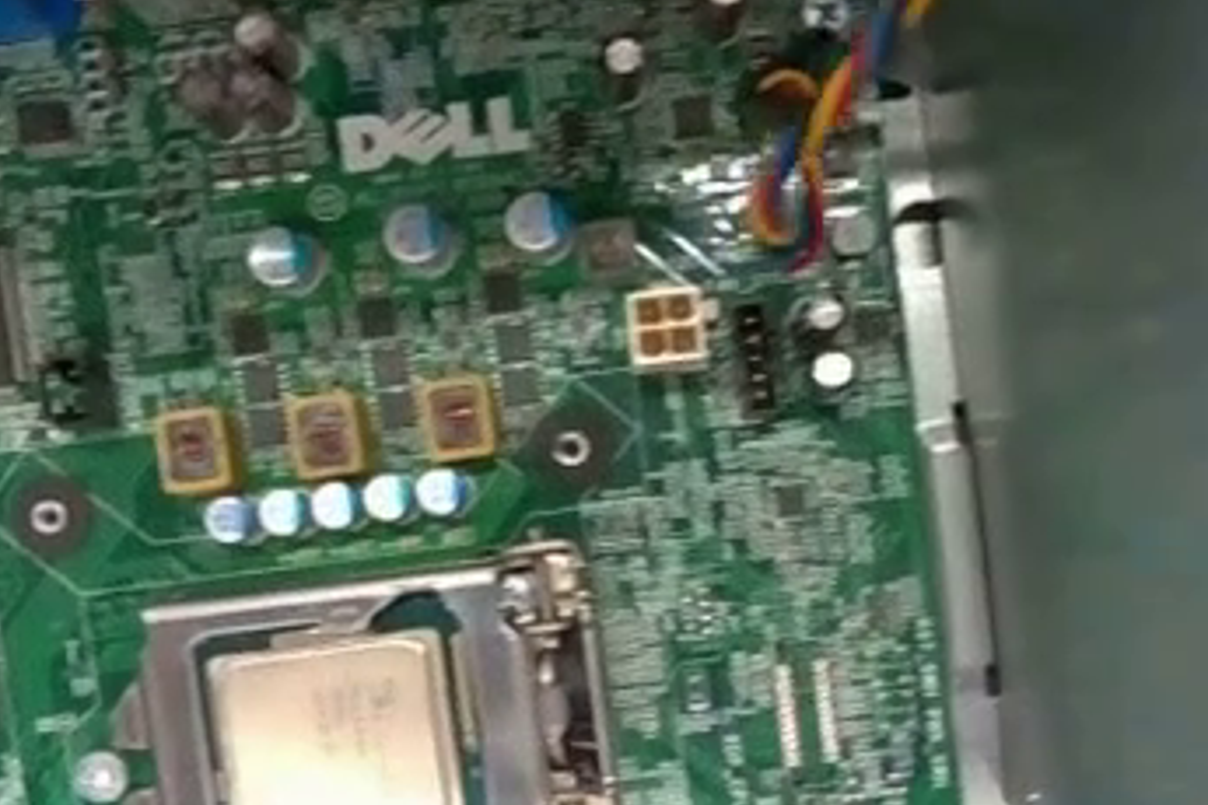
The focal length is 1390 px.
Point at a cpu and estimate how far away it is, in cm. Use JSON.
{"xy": [337, 743], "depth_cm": 19.7}
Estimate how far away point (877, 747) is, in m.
0.204
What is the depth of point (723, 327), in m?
0.199
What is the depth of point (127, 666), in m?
0.201
